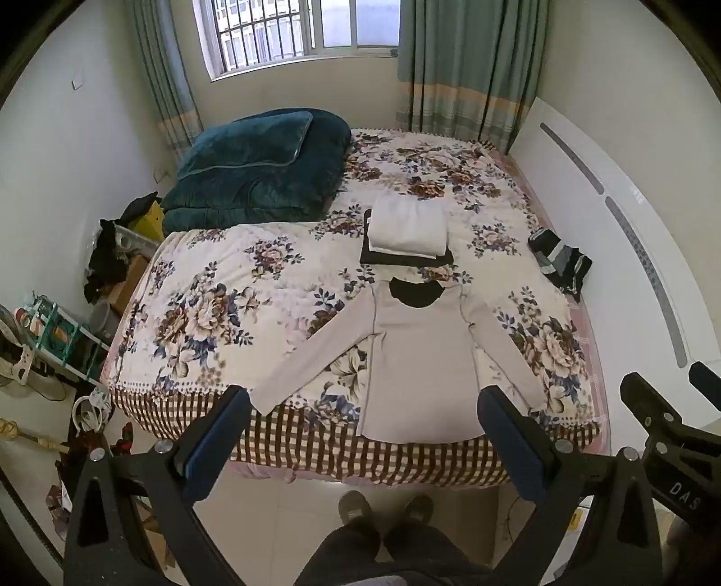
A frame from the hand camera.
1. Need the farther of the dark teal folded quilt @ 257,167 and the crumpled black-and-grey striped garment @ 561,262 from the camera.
dark teal folded quilt
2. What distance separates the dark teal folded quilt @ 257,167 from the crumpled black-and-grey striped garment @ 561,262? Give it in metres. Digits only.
1.304
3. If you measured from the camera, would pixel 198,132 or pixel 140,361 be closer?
pixel 140,361
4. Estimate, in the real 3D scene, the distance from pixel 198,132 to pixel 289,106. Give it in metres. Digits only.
0.756
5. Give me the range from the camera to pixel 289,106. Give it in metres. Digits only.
1.513
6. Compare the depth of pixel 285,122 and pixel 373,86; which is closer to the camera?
pixel 285,122
